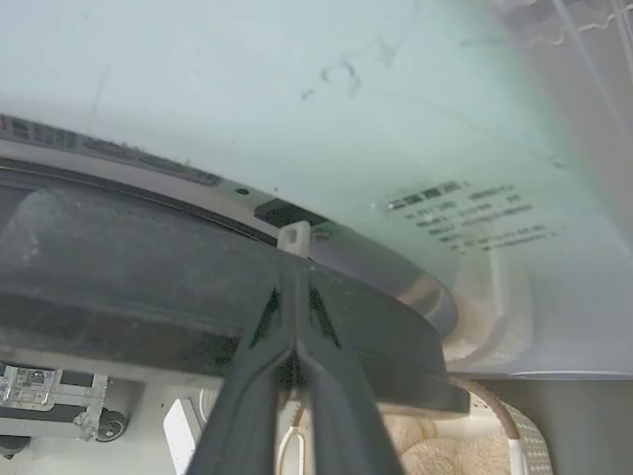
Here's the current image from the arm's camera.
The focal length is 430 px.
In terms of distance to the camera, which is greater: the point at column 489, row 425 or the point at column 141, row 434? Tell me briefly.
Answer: The point at column 141, row 434 is further away.
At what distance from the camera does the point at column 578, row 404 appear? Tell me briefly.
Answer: The point at column 578, row 404 sits about 48.4 centimeters away.
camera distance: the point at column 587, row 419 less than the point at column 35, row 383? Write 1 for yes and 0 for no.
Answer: 1
